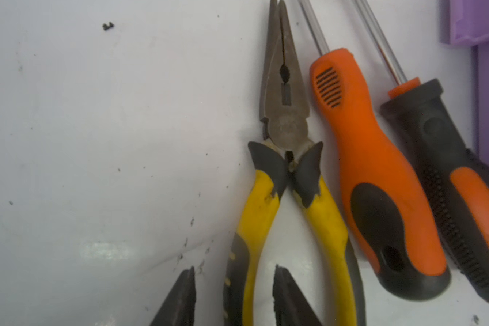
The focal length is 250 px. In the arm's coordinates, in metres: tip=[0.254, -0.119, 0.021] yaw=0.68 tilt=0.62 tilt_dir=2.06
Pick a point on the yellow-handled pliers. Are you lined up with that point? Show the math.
Yellow-handled pliers: pixel (284, 120)
Where the gripper would land if lowered straight down: (232, 282)
Error right in the picture ~ 0.023 m
Error up in the picture ~ 0.062 m
Picture right, in the arm's axes = (cos(yaw), sin(yaw)) = (cos(0.68), sin(0.68)) = (0.778, 0.629)
Picture up, in the arm's axes = (-sin(yaw), cos(yaw)) = (-0.629, 0.778)
Move = error right * picture right + error up * picture up = 0.023 * (0.778, 0.629) + 0.062 * (-0.629, 0.778) = (-0.021, 0.063) m
Target = tip + move = (0.254, -0.119) + (-0.021, 0.063) = (0.233, -0.056) m
Length of the move = sqrt((-0.021)**2 + 0.063**2) = 0.066 m
Lined up (within 0.02 m)? 0.066 >= 0.02, so no
